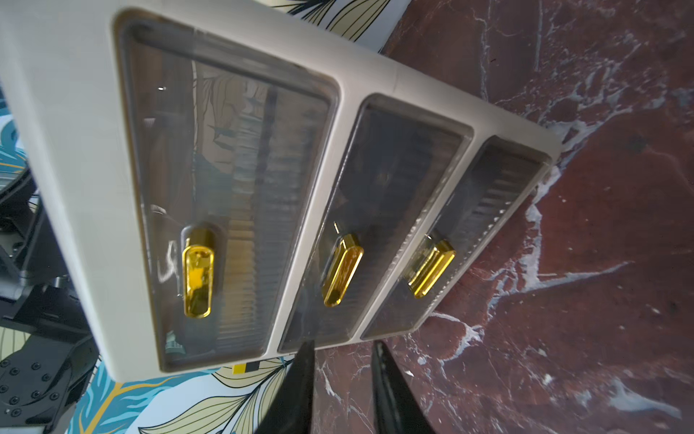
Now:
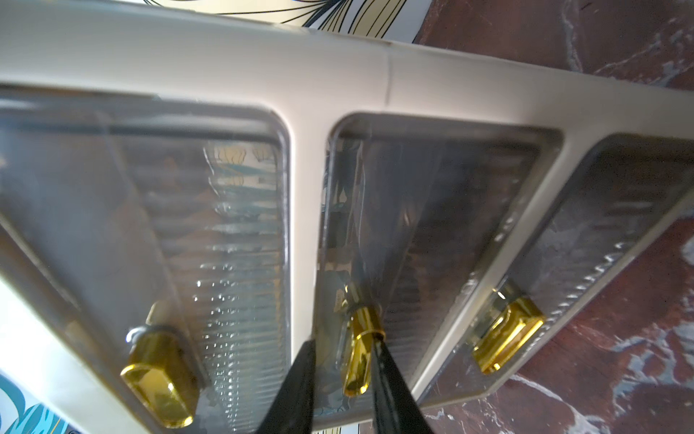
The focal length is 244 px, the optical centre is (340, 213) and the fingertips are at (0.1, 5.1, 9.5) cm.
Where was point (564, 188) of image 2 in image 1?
[470, 165]
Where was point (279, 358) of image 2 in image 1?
[282, 267]
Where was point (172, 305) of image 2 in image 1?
[228, 205]
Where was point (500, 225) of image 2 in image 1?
[438, 183]
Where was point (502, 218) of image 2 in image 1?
[440, 179]
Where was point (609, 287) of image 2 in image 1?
[492, 240]
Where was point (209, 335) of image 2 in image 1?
[238, 239]
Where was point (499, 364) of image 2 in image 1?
[426, 290]
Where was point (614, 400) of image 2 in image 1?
[487, 311]
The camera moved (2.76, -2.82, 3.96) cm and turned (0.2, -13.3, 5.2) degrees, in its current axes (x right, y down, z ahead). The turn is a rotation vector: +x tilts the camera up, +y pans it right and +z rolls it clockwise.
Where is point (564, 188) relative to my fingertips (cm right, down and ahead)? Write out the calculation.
Same point in image 1: (470, 165)
Lens distortion: small, but non-square pixels can throw off triangulation
Depth ≈ 7.7 cm
Right of the camera = (x − centre x) × depth / focal length = (564 − 340) × 7.7 / 244 = 7.1 cm
Down from the camera = (y − centre y) × depth / focal length = (188 − 213) × 7.7 / 244 = -0.8 cm
From the fingertips = (right, down, depth) − fingertips = (7.1, -0.8, 7.7) − (0.1, 5.1, 9.5) = (7.0, -5.9, -1.8) cm
If I closed now, would that point be between the fingertips? no
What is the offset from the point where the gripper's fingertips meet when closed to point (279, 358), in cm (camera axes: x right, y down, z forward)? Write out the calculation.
Same point in image 1: (282, 267)
Lens distortion: small
With the camera's turn undone = (282, 267) rotated by (-0.2, 13.3, -5.2) degrees = (345, 269)
Parallax in y = 269 − 358 = -89 px
Pixels from centre = 269 − 213 = 56 px
Depth = (focal length × move down − pixels from centre × move ahead) / parallax = (244 × (-2.82) − 56 × 3.96) / (-89) = (-688.08 − 221.76) / (-89) = -909.84 / (-89) = 10.2 cm
Right of the camera ≈ -2.6 cm
Down from the camera ≈ 5.7 cm
From the fingertips = (right, down, depth) − fingertips = (-2.6, 5.7, 10.2) − (0.1, 5.1, 9.5) = (-2.7, 0.6, 0.7) cm
If I closed now, would that point be between the fingertips? maybe
